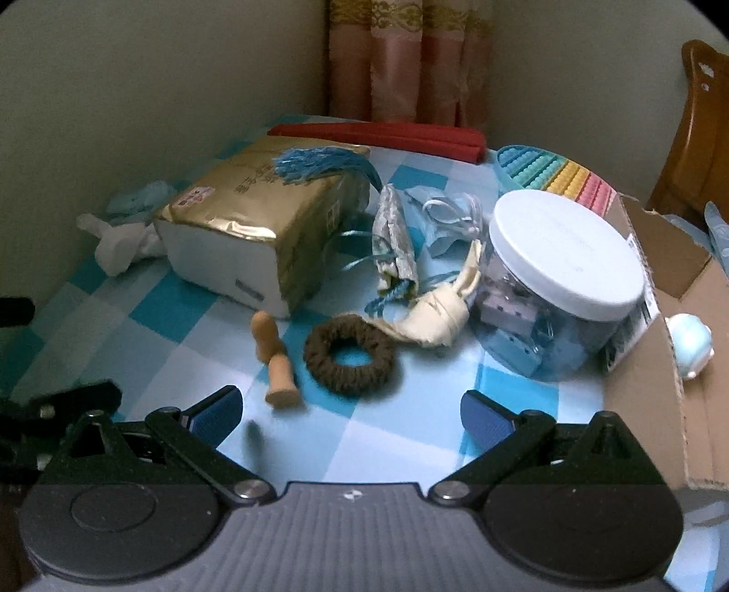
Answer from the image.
What's the camera depth reading for the brown fuzzy scrunchie seen at x=349, y=355? Answer in a sentence.
Answer: The brown fuzzy scrunchie seen at x=349, y=355 has a depth from the camera of 18.6 cm.
What's the camera depth reading for the white lid seen at x=561, y=273? Answer in a sentence.
Answer: The white lid seen at x=561, y=273 has a depth from the camera of 13.5 cm.
What's the camera depth reading for the rainbow pop mat seen at x=561, y=176? Answer in a sentence.
Answer: The rainbow pop mat seen at x=561, y=176 has a depth from the camera of 35.0 cm.
What's the camera depth reading for the cream knotted cloth toy seen at x=440, y=313? Answer in a sentence.
Answer: The cream knotted cloth toy seen at x=440, y=313 has a depth from the camera of 18.3 cm.
What's the camera depth reading for the blue tassel seen at x=319, y=164? Answer in a sentence.
Answer: The blue tassel seen at x=319, y=164 has a depth from the camera of 20.0 cm.
What's the camera depth reading for the red roll seen at x=387, y=135? Answer in a sentence.
Answer: The red roll seen at x=387, y=135 has a depth from the camera of 37.2 cm.
what is distance of the gold pack seen at x=269, y=227 to the camera
Answer in a sentence.
Answer: Relative to the camera, the gold pack seen at x=269, y=227 sits at a depth of 16.4 cm.
Range to pixel x=359, y=238? Answer in a sentence.
Answer: From where the picture was taken, pixel x=359, y=238 is about 25.5 cm away.
